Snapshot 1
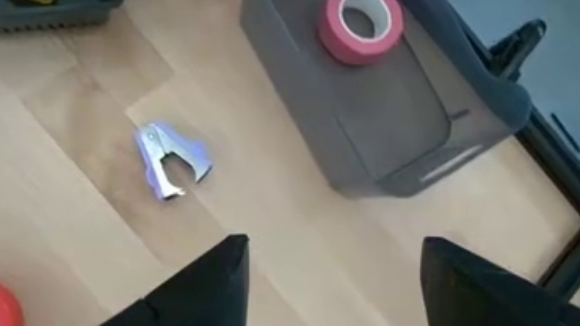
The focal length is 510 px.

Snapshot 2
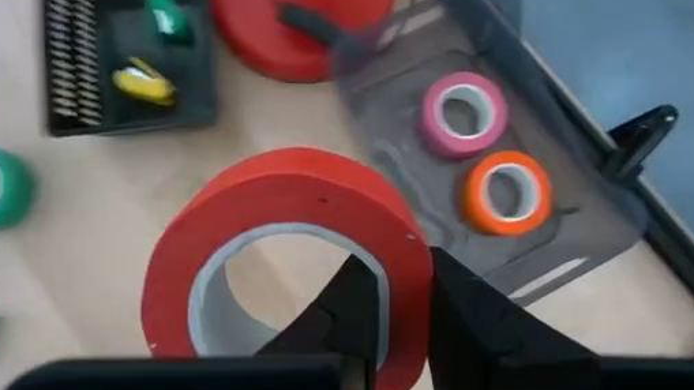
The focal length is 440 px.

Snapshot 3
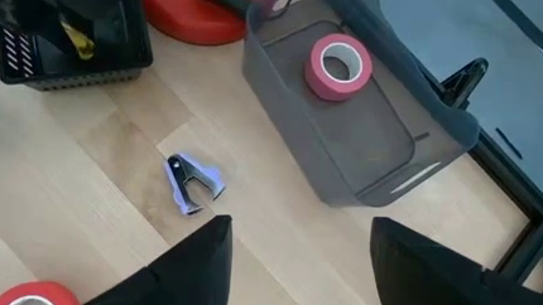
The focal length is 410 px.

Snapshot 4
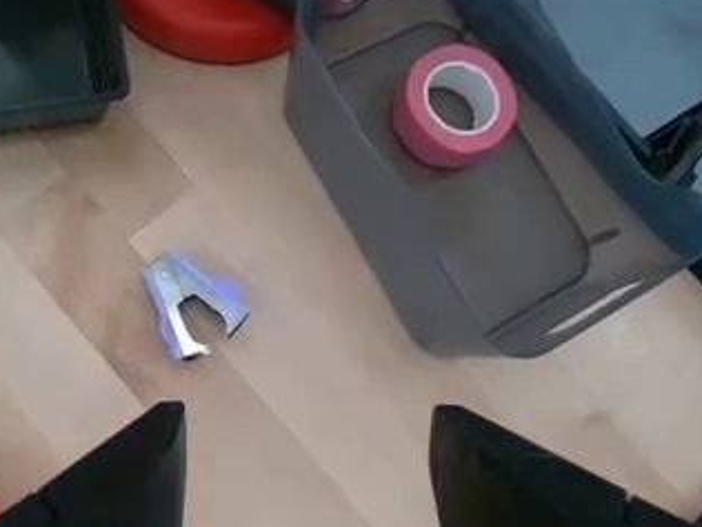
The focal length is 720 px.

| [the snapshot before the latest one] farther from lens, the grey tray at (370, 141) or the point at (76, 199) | The grey tray at (370, 141). |
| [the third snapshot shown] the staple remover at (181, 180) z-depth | 14.0 in. |
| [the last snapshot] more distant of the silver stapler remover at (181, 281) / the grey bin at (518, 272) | The grey bin. |
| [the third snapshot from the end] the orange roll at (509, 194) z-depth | 13.4 in. |
